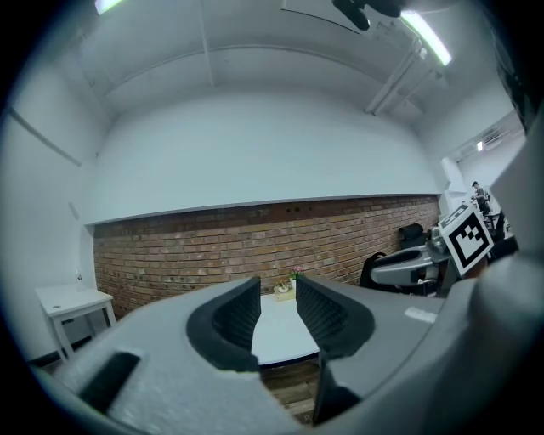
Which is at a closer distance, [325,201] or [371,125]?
[325,201]

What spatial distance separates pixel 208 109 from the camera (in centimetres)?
98.9

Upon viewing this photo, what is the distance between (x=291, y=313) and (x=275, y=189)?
0.78 metres

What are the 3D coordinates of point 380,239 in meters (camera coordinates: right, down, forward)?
(1.080, 0.242, 1.097)

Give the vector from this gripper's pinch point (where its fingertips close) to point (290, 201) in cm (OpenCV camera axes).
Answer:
(10.2, -15.8, 83.2)

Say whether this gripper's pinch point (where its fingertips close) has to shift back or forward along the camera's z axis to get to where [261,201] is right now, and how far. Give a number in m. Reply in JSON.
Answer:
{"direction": "forward", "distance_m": 0.771}

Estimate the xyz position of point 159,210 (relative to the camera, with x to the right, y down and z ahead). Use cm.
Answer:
(-85.5, -4.1, 75.4)

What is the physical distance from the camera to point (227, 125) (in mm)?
968

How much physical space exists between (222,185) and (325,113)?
4.522 ft

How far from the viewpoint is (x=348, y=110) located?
1281 millimetres

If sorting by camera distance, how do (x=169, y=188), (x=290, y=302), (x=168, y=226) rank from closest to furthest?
(x=290, y=302), (x=169, y=188), (x=168, y=226)

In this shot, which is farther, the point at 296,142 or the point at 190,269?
the point at 296,142

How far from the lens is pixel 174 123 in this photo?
35.86 inches

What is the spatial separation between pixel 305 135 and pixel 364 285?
1.35 m

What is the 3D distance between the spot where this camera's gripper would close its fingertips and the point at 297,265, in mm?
915

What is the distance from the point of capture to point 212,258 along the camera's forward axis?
87.6cm

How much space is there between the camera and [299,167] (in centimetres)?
96.6

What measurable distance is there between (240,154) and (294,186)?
49.2cm

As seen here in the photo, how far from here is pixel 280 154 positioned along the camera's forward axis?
3.177 feet

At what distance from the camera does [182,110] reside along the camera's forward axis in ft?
3.12

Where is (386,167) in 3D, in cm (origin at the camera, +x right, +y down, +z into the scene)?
(126.8, -55.1, 114.7)

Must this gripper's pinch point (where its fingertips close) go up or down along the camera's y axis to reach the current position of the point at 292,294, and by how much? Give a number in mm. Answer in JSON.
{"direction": "down", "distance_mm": 457}

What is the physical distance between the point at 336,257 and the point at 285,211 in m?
0.58

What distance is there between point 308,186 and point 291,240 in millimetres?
440

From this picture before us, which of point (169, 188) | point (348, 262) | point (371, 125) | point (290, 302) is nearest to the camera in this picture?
point (290, 302)

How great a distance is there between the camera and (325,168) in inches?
39.41

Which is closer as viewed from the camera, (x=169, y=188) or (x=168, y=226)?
(x=169, y=188)
